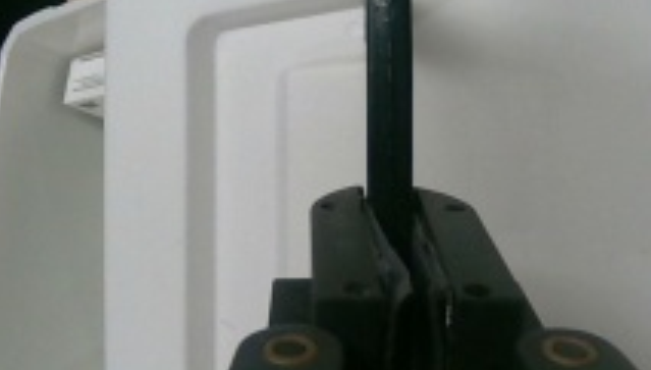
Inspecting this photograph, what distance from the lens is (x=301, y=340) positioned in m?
0.074

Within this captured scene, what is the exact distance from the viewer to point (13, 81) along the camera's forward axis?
1.242 feet

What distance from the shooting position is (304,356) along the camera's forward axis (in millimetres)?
71

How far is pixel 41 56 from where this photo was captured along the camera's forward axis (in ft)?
1.270

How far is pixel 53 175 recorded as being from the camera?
15.55 inches
